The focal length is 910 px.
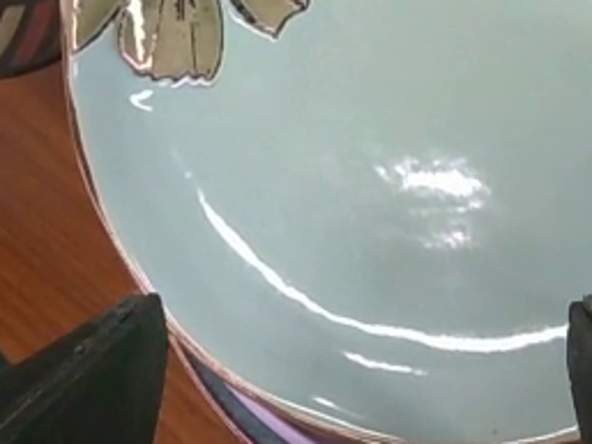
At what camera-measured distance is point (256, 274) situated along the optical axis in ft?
0.656

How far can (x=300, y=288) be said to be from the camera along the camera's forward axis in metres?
0.194

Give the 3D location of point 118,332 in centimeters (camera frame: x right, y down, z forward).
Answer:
(-2.4, 1.5, 12.6)

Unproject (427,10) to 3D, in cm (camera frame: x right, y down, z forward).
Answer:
(2.7, -4.3, 18.2)

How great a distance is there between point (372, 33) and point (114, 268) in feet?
0.637

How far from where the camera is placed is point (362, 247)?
18.7cm

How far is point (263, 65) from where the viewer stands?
207 millimetres

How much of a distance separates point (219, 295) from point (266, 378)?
0.023 meters

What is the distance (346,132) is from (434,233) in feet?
0.101

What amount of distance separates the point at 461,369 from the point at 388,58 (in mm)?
66

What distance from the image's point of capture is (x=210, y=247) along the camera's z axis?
0.678 ft

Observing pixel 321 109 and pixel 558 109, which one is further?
pixel 321 109

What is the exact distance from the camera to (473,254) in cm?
17.1

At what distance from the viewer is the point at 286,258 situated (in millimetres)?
197

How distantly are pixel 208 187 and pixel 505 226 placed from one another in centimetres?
7.4

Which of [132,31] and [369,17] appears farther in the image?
[132,31]

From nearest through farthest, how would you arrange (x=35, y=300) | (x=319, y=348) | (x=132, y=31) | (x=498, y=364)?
(x=498, y=364) → (x=319, y=348) → (x=132, y=31) → (x=35, y=300)

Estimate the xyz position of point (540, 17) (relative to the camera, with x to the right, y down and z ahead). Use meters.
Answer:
(0.046, -0.038, 0.166)

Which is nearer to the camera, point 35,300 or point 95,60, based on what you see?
point 95,60

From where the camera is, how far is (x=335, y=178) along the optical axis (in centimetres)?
19.3

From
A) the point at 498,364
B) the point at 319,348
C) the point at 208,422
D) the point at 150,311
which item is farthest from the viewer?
the point at 208,422

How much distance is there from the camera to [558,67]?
16.3 cm

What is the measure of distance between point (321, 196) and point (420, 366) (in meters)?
0.044
